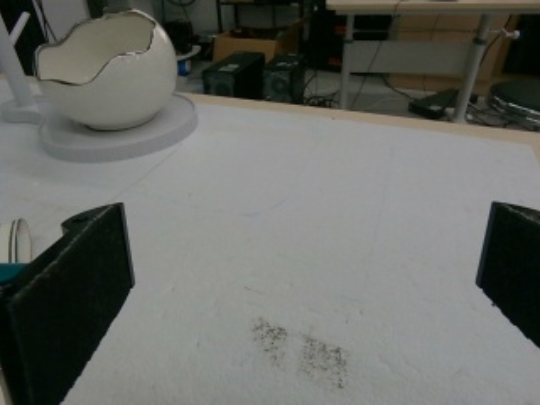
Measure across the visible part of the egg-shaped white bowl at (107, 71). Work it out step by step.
Actual size ~ 12.8 cm
Edge pixels: (44, 95), (174, 52)
Apparent size = sqrt((174 - 44)**2 + (95 - 52)**2) = 137 px
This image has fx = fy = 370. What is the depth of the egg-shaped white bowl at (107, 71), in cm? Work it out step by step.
Distance from the camera = focal length * actual size / apparent size = 370 * 12.8 / 137 = 34.6 cm
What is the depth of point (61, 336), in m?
0.06
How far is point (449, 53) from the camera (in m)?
1.74
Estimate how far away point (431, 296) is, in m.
0.21
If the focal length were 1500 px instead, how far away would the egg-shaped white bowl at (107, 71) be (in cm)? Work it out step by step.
Distance from the camera = focal length * actual size / apparent size = 1500 * 12.8 / 137 = 140.1 cm
